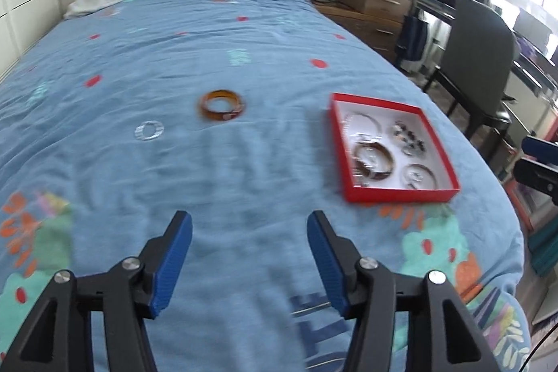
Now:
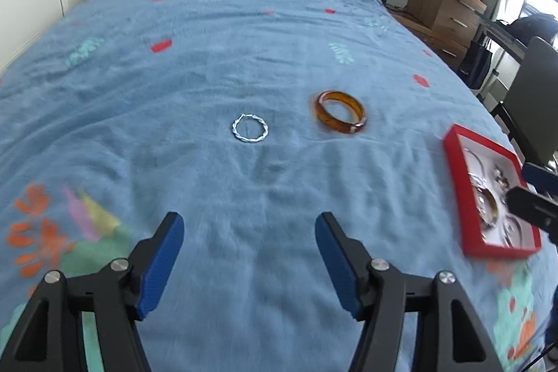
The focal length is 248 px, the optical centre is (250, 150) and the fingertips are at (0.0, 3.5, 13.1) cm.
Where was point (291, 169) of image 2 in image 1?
[174, 153]
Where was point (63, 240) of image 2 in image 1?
[36, 222]
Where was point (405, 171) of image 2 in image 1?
[274, 140]
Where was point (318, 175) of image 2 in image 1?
[193, 154]
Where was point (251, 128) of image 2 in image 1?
[147, 130]
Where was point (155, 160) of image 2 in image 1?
[88, 162]
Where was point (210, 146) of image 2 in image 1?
[121, 147]
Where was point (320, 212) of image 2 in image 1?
[192, 178]
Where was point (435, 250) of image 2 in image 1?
[299, 198]
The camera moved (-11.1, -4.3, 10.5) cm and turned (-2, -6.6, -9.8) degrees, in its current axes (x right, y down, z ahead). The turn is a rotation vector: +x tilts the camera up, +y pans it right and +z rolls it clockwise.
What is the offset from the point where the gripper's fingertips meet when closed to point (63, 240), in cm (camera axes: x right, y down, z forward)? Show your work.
Match in image 1: (36, 222)
Lens distortion: too large to triangulate
Depth ≈ 17.9 cm
Right of the camera ≈ -18.2 cm
Down from the camera ≈ 8.8 cm
From the fingertips = (right, down, depth) − fingertips = (-18.2, 8.8, 17.9) − (0.0, 3.5, 13.1) = (-18.2, 5.3, 4.8) cm
Between the fingers? no
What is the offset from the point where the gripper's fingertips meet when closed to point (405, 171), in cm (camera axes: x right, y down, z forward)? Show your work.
Match in image 1: (274, 140)
Lens distortion: too large to triangulate
Depth ≈ 26.2 cm
Right of the camera ≈ 19.2 cm
Down from the camera ≈ 2.7 cm
From the fingertips = (right, down, depth) − fingertips = (19.2, 2.7, 26.2) − (0.0, 3.5, 13.1) = (19.2, -0.8, 13.1) cm
Between the fingers? no
